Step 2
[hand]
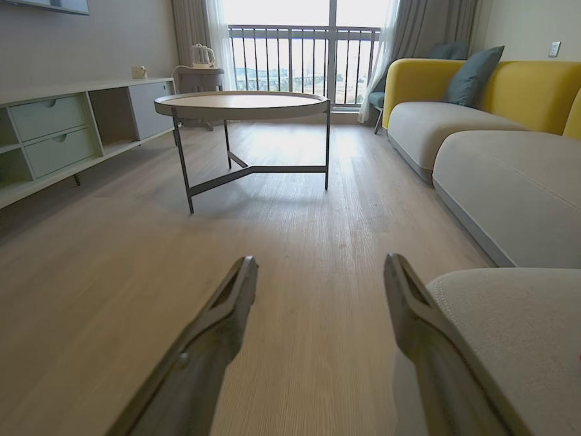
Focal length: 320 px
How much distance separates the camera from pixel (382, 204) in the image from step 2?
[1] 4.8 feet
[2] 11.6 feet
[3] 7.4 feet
[1]
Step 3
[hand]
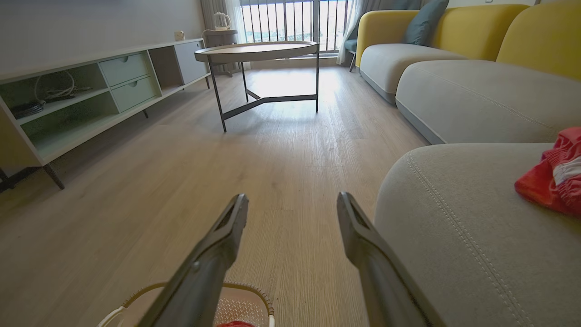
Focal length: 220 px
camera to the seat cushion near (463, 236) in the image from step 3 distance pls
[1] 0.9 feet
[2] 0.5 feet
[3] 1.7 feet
[1]
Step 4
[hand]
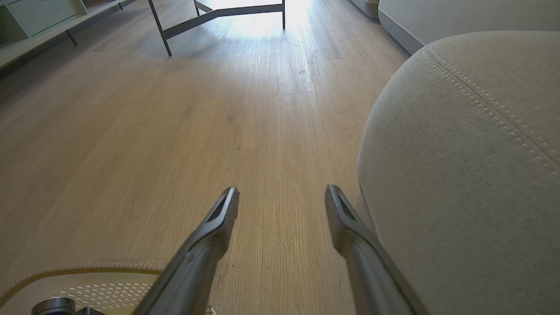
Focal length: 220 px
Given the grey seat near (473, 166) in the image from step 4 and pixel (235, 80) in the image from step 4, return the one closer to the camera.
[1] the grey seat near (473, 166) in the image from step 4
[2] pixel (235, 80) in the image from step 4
[1]
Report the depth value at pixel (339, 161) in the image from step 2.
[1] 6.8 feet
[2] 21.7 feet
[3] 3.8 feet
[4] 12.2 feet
[1]
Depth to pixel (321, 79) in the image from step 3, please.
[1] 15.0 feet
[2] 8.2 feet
[2]
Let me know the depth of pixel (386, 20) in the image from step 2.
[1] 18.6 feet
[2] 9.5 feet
[2]
